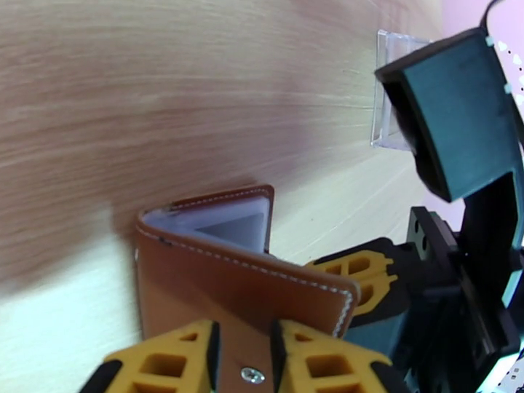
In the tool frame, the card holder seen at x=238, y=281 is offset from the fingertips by 0.1 in to the left, 0.6 in up and 0.3 in forward.
